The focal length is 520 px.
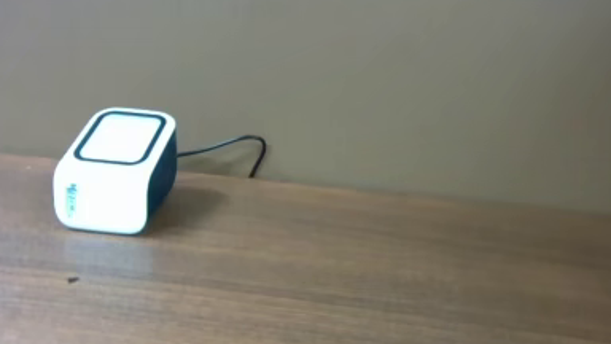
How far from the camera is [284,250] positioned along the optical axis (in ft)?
1.61

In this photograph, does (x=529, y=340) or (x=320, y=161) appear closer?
(x=529, y=340)

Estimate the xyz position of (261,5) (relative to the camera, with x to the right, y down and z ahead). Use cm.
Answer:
(-4.6, -18.0, 57.7)

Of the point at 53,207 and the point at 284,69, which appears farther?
the point at 284,69

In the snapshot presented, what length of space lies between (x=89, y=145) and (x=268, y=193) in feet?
0.63

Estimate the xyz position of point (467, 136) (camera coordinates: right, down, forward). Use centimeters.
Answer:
(19.1, -4.2, 59.7)

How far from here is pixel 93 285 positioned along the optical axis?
0.43 meters

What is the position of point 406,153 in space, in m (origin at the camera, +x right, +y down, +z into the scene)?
(0.122, -0.022, 0.614)

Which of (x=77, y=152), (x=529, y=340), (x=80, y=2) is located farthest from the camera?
(x=80, y=2)

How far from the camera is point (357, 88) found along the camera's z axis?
1.951 feet

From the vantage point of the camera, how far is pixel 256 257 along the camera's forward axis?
1.570 ft

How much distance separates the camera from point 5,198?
22.23 inches

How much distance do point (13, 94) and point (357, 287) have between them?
19.20 inches

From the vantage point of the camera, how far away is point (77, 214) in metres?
0.50

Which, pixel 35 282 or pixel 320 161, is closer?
pixel 35 282

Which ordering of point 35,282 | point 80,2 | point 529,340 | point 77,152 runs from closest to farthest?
point 529,340 < point 35,282 < point 77,152 < point 80,2

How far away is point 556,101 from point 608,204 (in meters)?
0.15

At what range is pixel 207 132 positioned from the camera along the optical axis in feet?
2.10

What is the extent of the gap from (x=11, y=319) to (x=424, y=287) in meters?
0.32

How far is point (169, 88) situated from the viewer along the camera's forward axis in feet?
2.05

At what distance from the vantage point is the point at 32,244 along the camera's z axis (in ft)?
1.57

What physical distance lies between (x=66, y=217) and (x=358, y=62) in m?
0.34

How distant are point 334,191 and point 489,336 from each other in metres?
0.28
